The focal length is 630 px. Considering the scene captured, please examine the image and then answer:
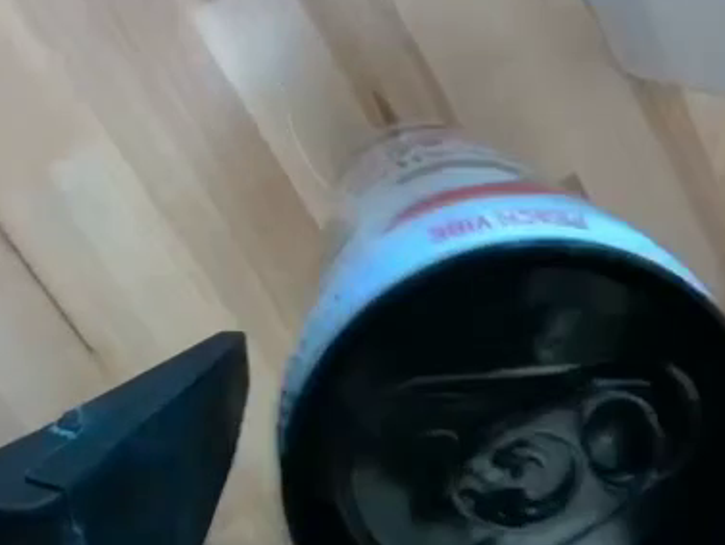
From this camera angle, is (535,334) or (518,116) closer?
(535,334)

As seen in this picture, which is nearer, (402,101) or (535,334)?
(535,334)

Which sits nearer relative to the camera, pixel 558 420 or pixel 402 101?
pixel 558 420

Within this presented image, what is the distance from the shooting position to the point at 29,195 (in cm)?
21.5

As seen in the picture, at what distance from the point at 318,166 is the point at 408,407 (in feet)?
0.462

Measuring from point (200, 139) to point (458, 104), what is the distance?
3.36 inches

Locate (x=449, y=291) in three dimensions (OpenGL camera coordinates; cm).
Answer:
(1.1, -0.2, -7.8)

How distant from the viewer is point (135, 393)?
83 mm

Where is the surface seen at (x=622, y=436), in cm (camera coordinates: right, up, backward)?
(3.5, -2.2, -8.2)

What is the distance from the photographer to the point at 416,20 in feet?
0.644

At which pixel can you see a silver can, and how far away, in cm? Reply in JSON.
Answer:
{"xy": [518, 366], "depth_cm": 8.0}

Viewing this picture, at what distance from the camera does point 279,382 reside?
234 mm

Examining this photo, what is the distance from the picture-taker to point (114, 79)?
20.3 centimetres

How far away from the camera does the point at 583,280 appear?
0.254ft

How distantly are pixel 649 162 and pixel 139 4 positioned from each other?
174mm

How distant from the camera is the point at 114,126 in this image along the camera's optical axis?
0.208 m

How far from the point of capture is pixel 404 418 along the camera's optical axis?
82 millimetres

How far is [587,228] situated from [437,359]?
2.6 cm
